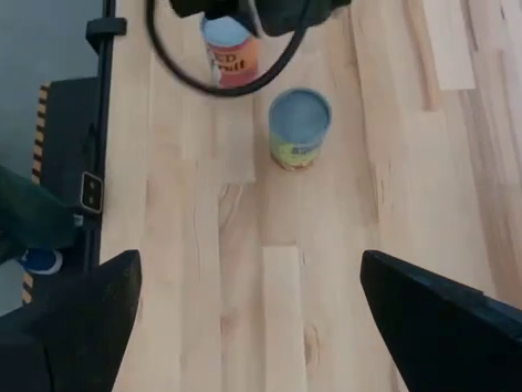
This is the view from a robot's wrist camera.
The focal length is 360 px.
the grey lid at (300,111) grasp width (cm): 6.0
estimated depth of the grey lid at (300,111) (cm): 36.5
